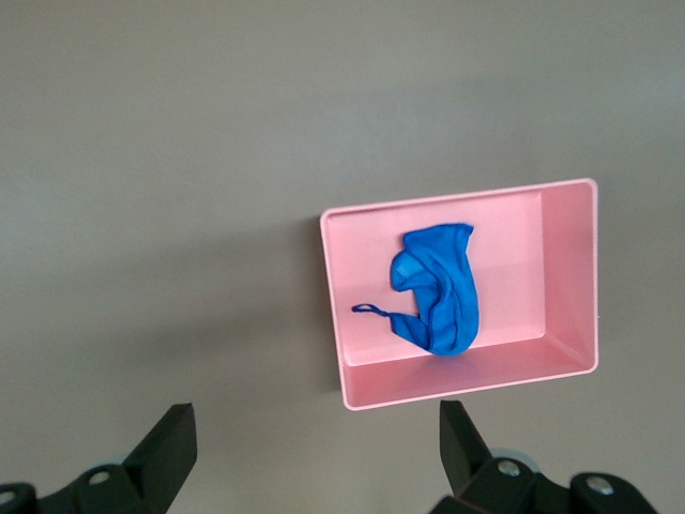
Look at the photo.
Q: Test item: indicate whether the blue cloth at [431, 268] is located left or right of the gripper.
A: right
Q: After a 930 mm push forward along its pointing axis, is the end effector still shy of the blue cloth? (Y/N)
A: N
